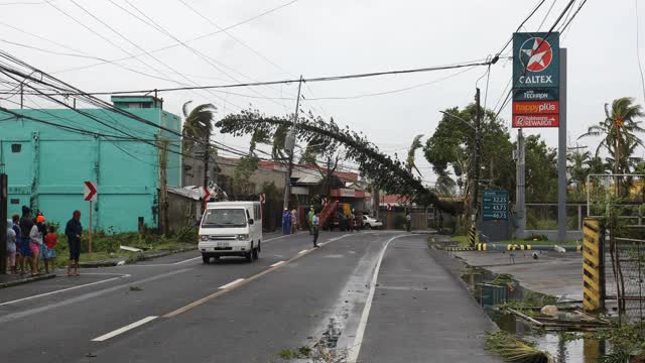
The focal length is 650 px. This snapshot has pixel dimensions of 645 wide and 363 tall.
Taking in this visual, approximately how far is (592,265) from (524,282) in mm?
5478

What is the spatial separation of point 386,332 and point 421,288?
20.5ft

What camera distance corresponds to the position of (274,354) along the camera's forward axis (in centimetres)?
842

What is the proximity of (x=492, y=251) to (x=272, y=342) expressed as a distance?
79.9 ft

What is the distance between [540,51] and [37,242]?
2359 cm

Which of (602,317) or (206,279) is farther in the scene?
(206,279)

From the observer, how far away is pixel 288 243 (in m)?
34.6

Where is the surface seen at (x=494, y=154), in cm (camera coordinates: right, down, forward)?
(1400, -218, 5331)

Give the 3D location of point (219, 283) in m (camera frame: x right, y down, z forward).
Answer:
(-2.61, 2.59, 16.55)

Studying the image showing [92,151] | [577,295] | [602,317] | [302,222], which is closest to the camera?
[602,317]

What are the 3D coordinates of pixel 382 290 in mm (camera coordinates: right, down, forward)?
(1430, 2607, 15602)

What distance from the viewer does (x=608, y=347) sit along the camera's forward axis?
930 centimetres

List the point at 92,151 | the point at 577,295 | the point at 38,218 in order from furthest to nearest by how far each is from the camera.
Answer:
1. the point at 92,151
2. the point at 38,218
3. the point at 577,295

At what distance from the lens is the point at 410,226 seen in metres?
64.9

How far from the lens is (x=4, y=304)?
13.2 m

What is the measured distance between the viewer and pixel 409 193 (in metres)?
50.1

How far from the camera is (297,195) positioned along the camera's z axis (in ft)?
223

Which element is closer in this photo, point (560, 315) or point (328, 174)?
point (560, 315)

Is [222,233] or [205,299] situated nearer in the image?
[205,299]

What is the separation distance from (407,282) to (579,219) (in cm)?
2339

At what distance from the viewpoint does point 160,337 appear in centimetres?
942

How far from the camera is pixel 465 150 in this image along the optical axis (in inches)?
2196

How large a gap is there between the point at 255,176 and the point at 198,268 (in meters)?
41.9
